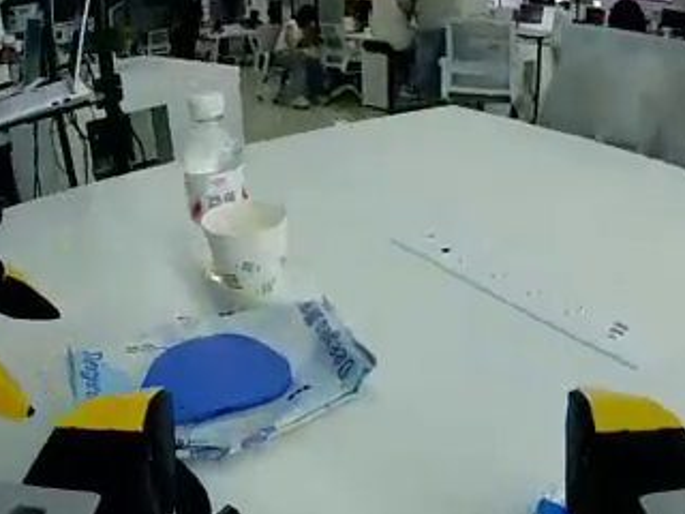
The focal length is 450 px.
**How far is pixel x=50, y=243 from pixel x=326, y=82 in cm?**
441.6 cm

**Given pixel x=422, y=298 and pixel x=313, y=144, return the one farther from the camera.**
pixel x=313, y=144

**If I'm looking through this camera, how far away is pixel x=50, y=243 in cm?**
51.5 cm

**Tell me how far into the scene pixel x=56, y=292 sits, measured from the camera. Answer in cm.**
42.0 cm

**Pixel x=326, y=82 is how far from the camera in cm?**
453.0 cm

